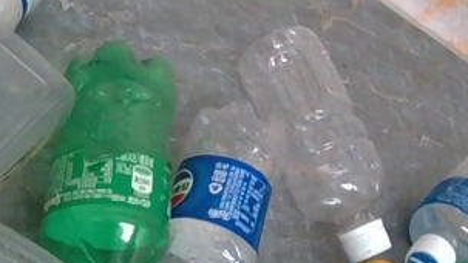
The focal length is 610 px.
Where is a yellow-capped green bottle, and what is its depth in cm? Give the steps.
Position in the image: (104, 189)
Endpoints: (47, 199), (170, 207)
Size in the image = √((170 − 47)² + (207 − 199)²) = 123 px
True size ≈ 5.7 cm
Depth = focal length × true size ÷ size in the image = 610 × 5.7 ÷ 123 = 28.3 cm
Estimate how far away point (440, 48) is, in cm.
66.5
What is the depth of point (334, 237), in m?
0.435
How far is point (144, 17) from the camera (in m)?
0.419
